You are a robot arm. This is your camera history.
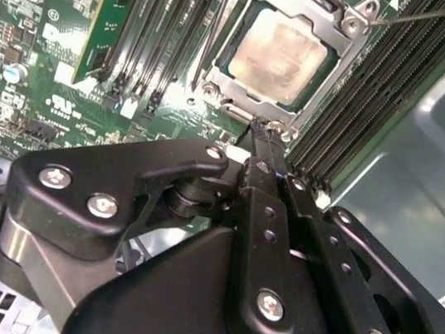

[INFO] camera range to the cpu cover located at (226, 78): 7.1 inches
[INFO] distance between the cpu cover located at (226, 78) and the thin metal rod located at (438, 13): 4.4 inches
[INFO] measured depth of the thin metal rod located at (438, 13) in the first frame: 6.3 inches
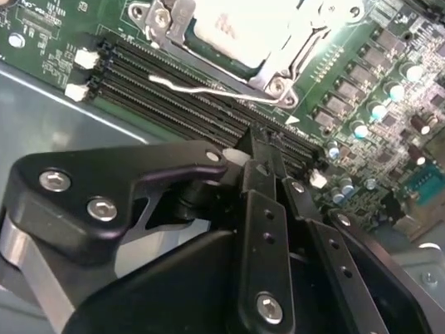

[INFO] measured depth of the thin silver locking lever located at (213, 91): 7.4 inches
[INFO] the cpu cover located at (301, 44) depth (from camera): 6.5 inches
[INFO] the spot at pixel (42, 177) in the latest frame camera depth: 2.8 inches
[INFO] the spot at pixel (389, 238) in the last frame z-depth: 8.7 inches
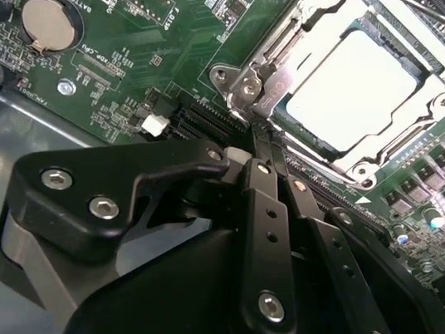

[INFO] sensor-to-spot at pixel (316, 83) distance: 5.2 inches
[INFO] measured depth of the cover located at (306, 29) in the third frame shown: 4.8 inches
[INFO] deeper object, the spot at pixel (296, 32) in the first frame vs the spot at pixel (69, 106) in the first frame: the spot at pixel (69, 106) in the first frame
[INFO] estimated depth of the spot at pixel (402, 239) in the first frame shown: 6.6 inches
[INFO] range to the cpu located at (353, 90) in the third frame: 5.2 inches
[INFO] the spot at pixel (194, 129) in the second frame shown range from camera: 8.0 inches
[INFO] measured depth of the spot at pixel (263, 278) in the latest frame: 2.7 inches
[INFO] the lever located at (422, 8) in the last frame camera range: 4.7 inches
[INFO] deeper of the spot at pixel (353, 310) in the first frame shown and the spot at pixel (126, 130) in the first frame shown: the spot at pixel (126, 130) in the first frame shown
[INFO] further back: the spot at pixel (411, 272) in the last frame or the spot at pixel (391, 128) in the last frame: the spot at pixel (411, 272) in the last frame
